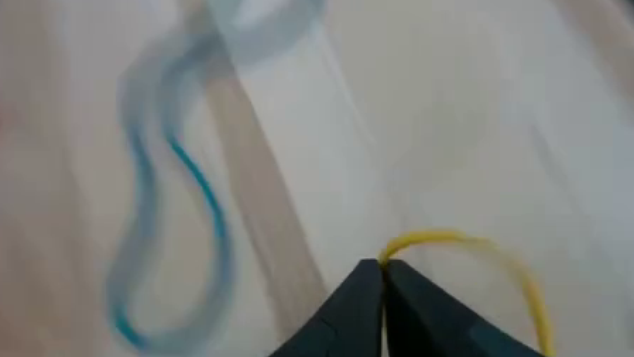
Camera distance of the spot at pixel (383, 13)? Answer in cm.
16.8
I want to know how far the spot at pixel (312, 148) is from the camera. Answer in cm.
14.7
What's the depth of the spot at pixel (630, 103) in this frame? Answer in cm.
14.3
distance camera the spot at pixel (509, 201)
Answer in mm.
133
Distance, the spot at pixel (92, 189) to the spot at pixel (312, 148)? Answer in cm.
7.1
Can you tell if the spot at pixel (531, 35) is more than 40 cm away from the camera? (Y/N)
N.
